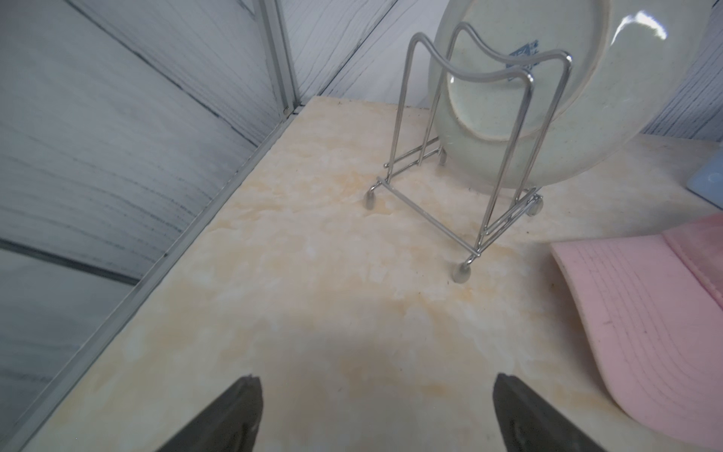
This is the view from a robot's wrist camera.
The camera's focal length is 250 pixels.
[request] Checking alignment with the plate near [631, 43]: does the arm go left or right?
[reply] Right
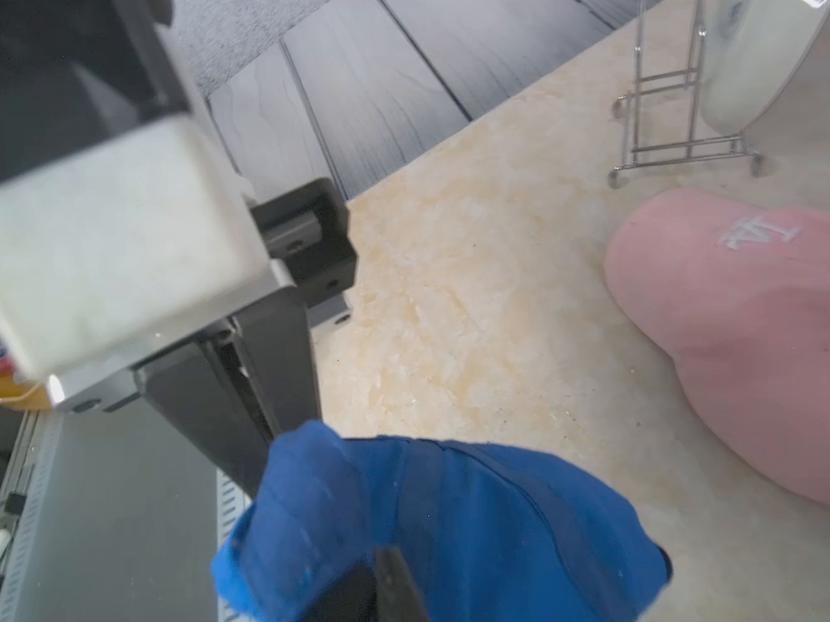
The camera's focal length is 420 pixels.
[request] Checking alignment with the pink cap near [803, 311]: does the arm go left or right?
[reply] Right
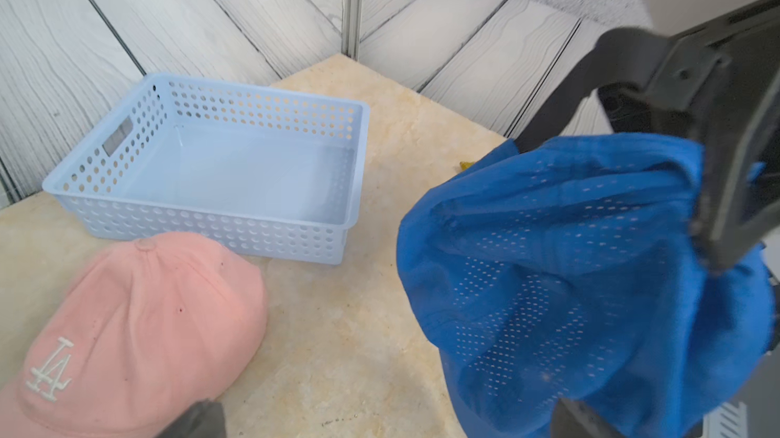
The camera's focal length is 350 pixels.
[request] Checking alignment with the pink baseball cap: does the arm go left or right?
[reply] Left
